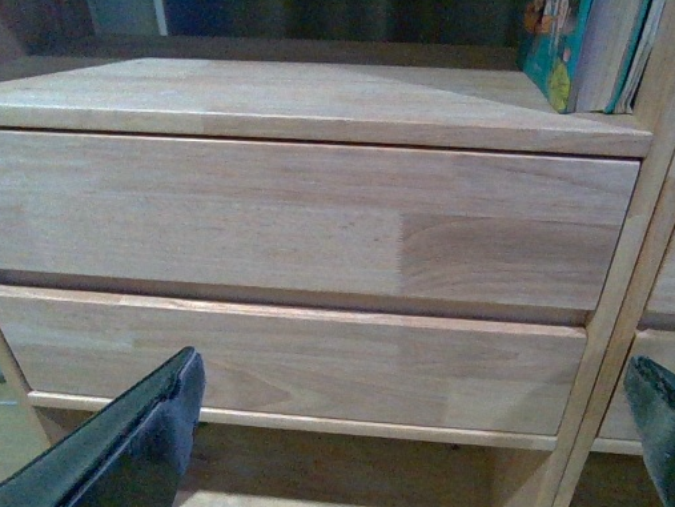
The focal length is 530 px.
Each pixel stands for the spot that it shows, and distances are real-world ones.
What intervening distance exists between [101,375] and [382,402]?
0.950 ft

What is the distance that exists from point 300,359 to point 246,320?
0.06 metres

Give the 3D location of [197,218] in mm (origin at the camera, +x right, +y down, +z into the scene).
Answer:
(-112, -28, 435)

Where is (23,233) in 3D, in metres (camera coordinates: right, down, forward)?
(-0.271, -0.017, 0.470)

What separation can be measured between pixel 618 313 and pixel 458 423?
0.19 m

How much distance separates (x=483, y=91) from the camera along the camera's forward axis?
44.4cm

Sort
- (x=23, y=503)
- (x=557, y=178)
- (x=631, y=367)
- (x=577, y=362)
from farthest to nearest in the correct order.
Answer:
(x=577, y=362), (x=557, y=178), (x=631, y=367), (x=23, y=503)

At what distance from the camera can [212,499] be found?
821mm

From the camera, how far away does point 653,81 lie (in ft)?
1.16

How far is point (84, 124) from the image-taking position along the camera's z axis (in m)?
0.41

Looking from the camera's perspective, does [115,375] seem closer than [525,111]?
No

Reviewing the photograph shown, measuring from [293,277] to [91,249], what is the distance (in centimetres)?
17.8

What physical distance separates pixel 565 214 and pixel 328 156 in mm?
181

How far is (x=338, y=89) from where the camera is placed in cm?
44.3

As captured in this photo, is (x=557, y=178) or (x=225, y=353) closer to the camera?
(x=557, y=178)

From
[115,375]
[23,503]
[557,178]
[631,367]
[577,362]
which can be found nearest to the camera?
[23,503]

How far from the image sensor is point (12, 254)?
1.590ft

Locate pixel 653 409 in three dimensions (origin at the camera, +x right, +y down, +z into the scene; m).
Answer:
(0.056, 0.028, 0.090)

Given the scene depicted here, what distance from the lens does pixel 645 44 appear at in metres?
0.35

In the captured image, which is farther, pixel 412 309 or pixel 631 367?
pixel 412 309

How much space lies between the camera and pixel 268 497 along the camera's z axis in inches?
32.43

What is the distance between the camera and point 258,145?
1.291 ft

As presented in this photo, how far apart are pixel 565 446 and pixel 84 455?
21.65 inches
